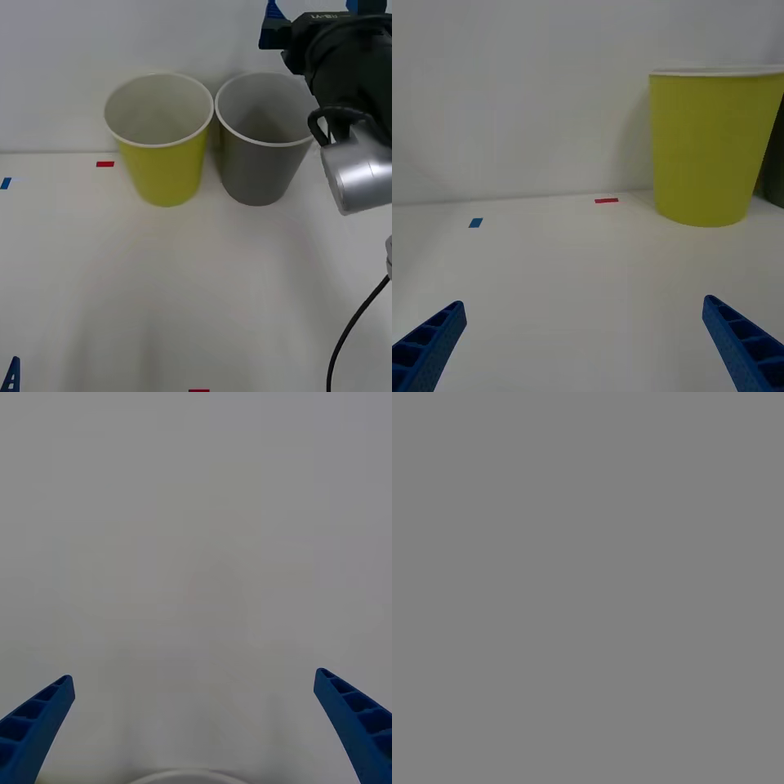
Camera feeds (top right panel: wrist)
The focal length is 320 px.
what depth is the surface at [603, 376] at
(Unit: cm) About 26.9 centimetres from the camera.
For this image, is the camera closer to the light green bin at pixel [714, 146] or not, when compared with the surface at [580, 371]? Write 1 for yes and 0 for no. 0
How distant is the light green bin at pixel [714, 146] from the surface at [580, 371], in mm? About 339 millimetres, straight-line.
